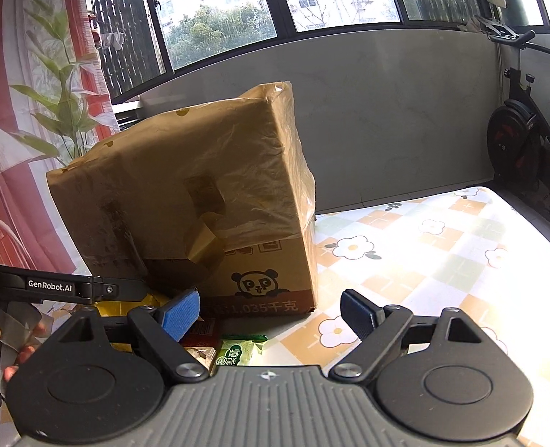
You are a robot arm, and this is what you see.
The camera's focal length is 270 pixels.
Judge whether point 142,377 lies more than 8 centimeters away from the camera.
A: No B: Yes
A

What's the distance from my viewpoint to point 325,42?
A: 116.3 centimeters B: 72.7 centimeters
A

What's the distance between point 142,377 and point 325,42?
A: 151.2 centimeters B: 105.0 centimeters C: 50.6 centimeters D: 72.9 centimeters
A

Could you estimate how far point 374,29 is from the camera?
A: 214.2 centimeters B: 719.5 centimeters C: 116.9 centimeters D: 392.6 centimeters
C

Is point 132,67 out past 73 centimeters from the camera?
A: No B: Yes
B

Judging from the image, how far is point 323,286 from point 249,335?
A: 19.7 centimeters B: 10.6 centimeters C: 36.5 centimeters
B

